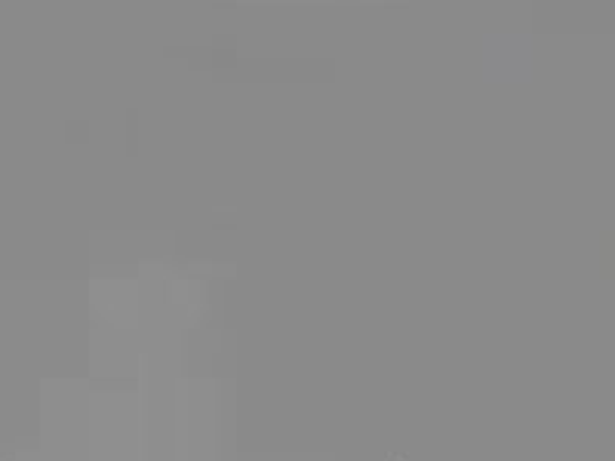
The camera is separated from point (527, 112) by 19 inches.
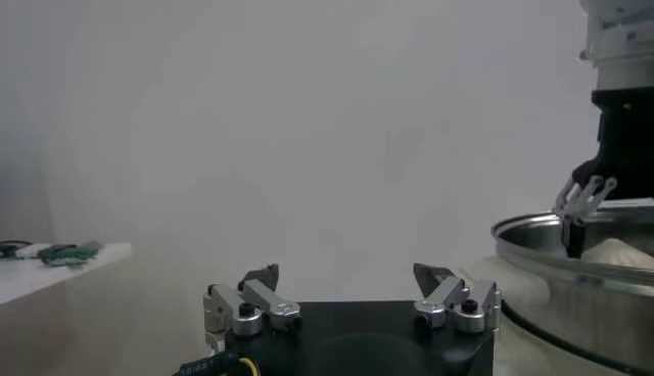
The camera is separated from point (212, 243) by 26 inches.
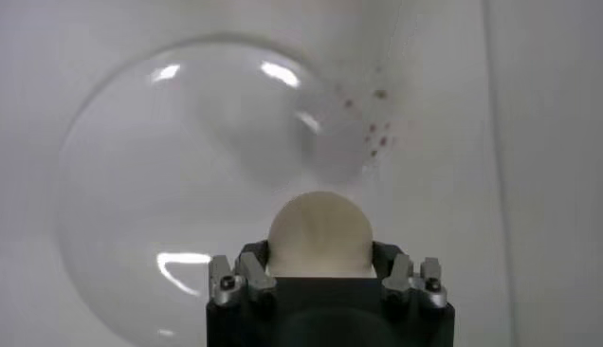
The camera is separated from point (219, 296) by 6 inches.
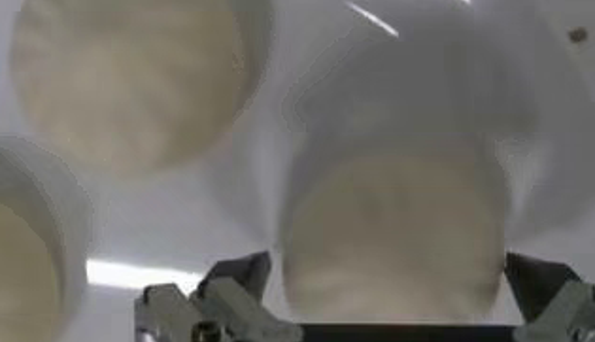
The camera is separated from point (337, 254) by 9 inches.
